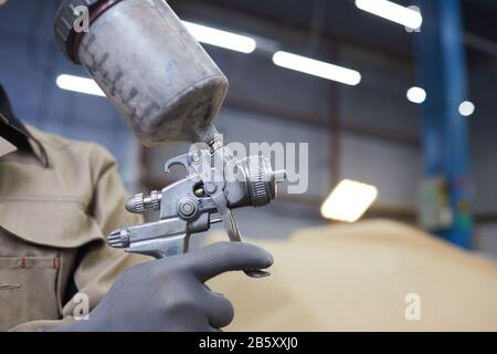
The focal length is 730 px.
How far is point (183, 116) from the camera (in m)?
0.592
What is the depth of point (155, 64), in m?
0.577
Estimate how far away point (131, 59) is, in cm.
57.9
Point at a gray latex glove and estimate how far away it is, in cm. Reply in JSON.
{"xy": [173, 291], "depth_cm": 56.8}
